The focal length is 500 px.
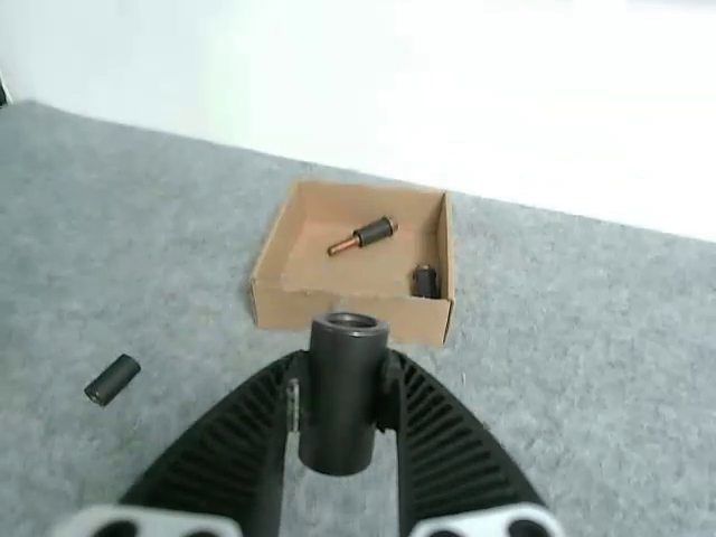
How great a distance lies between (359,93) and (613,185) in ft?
0.912

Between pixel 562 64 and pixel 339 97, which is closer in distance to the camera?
pixel 562 64

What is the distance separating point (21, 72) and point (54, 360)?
513 mm

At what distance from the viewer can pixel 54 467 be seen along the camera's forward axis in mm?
311

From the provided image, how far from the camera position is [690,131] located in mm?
458

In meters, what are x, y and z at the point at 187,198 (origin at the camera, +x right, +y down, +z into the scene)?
(-0.196, -0.075, 0.540)

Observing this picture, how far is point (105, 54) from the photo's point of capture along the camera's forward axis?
0.617m

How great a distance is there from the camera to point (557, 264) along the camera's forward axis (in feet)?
1.555

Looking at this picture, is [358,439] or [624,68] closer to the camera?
[358,439]

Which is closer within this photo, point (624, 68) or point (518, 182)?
point (624, 68)

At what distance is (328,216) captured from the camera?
1.653 feet

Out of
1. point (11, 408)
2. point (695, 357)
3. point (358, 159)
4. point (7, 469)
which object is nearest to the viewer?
point (7, 469)

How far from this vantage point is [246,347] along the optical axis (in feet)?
1.269

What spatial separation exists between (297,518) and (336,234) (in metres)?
0.271

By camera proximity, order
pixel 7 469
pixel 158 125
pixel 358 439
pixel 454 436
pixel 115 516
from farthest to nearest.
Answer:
1. pixel 158 125
2. pixel 7 469
3. pixel 358 439
4. pixel 454 436
5. pixel 115 516

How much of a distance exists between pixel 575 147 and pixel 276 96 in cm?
32.7

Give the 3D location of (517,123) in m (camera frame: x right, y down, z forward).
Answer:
(0.146, -0.145, 0.505)

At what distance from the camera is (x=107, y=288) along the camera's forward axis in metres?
0.431

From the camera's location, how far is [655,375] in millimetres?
378

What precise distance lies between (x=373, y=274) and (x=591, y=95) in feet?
0.855

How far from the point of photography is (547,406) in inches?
13.98

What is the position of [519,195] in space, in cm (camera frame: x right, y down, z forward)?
(16.2, -8.0, 55.0)
